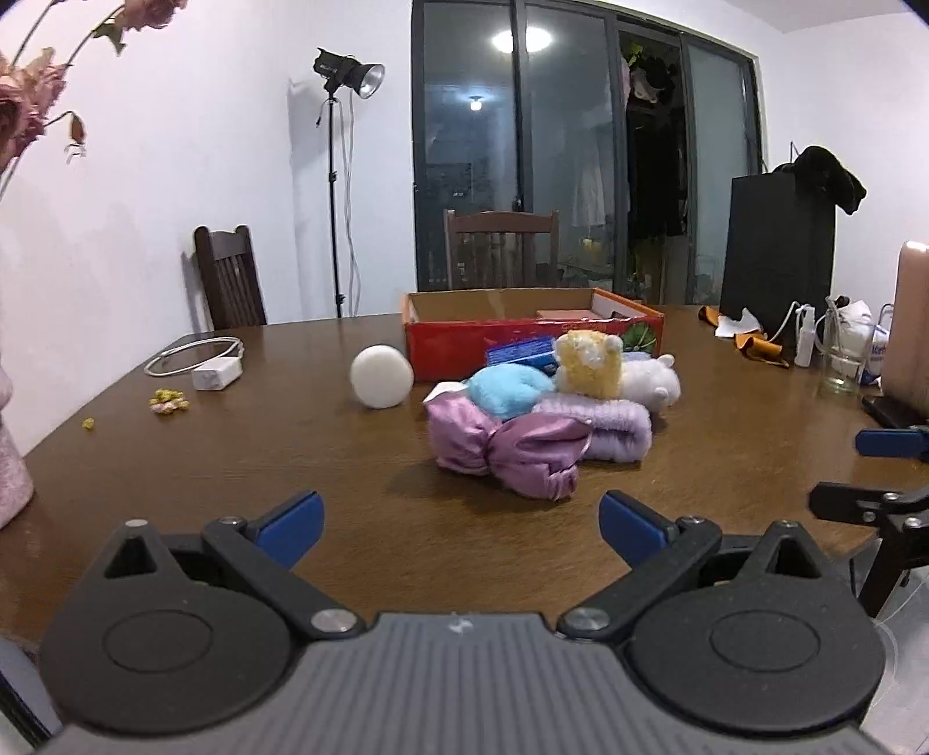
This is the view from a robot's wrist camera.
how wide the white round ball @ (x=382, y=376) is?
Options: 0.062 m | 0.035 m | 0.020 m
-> 0.062 m
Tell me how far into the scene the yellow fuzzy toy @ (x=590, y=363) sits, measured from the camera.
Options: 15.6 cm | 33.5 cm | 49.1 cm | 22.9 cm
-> 33.5 cm
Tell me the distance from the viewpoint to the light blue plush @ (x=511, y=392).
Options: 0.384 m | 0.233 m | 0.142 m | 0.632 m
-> 0.384 m
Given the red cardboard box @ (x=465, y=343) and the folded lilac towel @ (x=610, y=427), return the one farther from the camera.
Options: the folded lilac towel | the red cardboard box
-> the red cardboard box
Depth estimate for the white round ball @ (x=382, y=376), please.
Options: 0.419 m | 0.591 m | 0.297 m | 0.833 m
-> 0.419 m
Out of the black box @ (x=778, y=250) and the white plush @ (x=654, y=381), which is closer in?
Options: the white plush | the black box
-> the white plush
